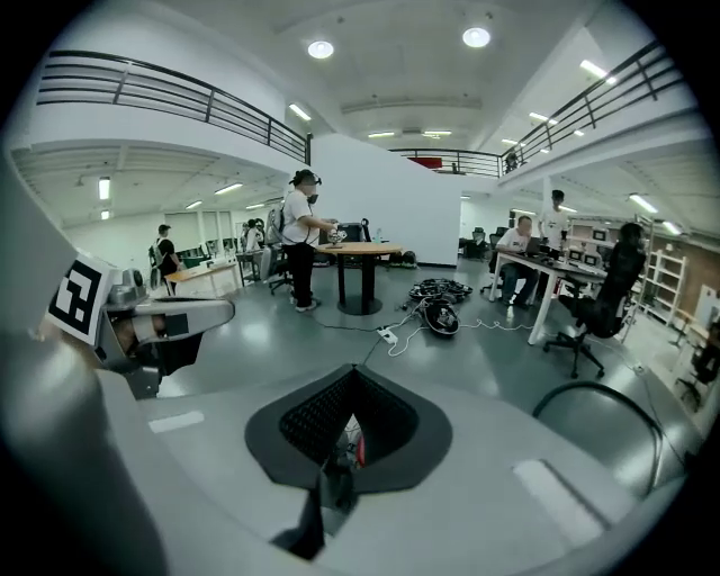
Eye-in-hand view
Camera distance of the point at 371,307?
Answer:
about 1.983 meters
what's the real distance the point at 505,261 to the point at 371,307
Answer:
about 1.927 meters
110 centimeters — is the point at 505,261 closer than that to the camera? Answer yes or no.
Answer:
no
